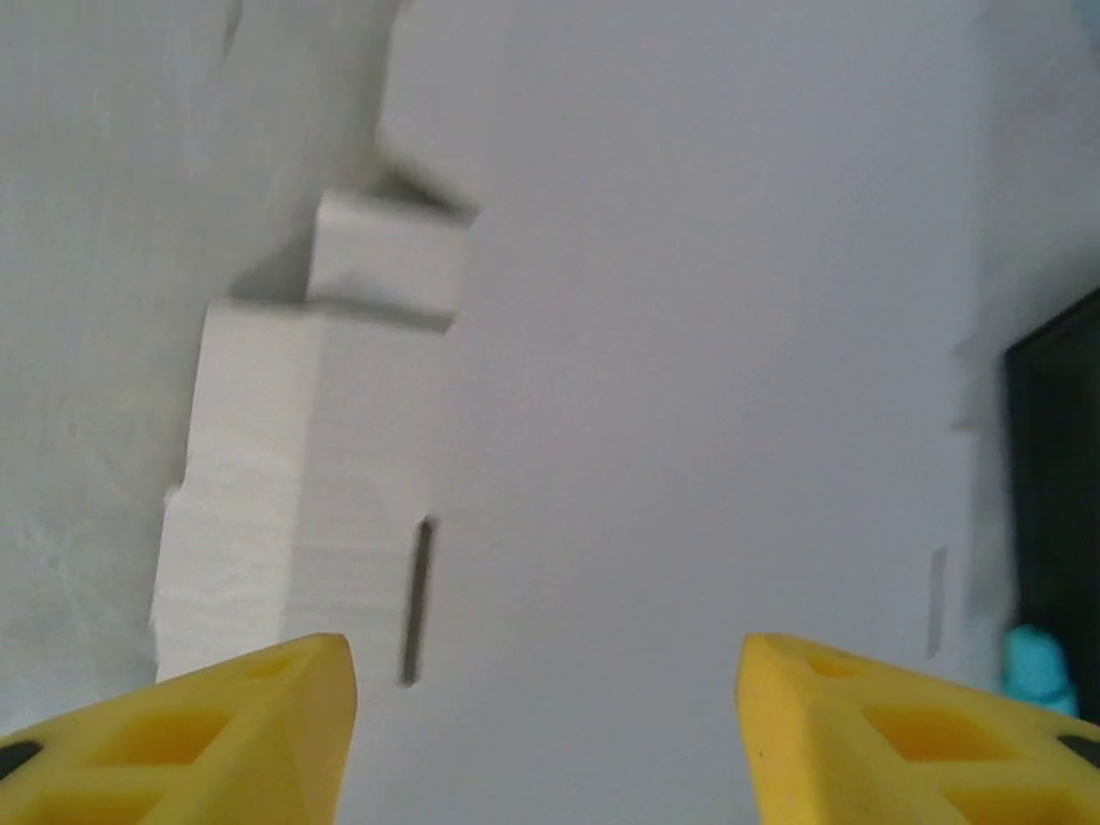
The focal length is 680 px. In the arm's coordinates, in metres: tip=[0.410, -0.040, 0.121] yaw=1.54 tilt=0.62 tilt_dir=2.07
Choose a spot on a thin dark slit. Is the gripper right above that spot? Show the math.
Thin dark slit: pixel (425, 533)
Going straight down, the gripper lands at: (339, 495)
Offset right in the image ≈ 0.023 m
Offset up in the image ≈ -0.015 m
Image right, in the arm's axes = (cos(yaw), sin(yaw)) = (cos(1.54), sin(1.54)) = (0.031, 1.000)
Image up, in the arm's axes = (-sin(yaw), cos(yaw)) = (-1.000, 0.031)
Move = offset right × image right + offset up × image up = 0.023 × (0.031, 1.000) + (-0.015) × (-1.000, 0.031) = (0.016, 0.023) m
Target = tip + move = (0.410, -0.040) + (0.016, 0.023) = (0.426, -0.017) m
Distance to move = √(0.016² + 0.023²) = 0.028 m
Lined up (within 0.02 m)? 0.028 ≥ 0.02, so no
